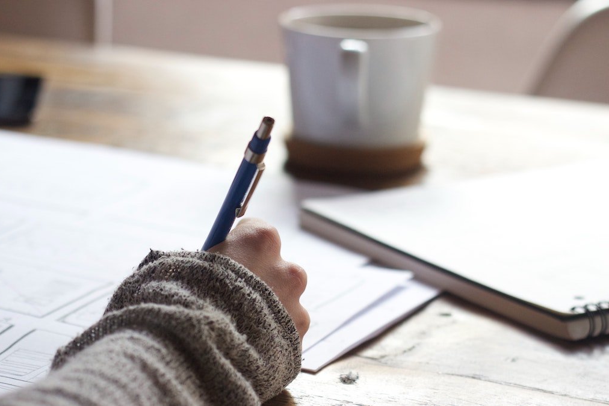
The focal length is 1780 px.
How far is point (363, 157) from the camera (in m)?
0.848
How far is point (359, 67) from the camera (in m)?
0.831
